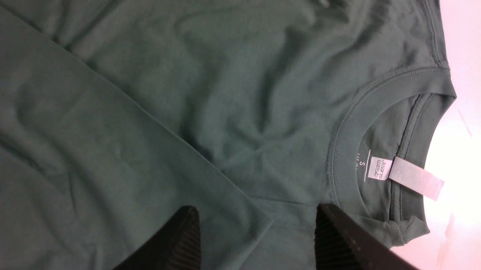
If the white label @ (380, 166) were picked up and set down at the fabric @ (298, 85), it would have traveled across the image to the left.
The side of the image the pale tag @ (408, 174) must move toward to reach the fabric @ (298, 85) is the left.
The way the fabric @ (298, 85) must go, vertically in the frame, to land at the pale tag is down.
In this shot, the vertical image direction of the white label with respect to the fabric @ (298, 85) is down.
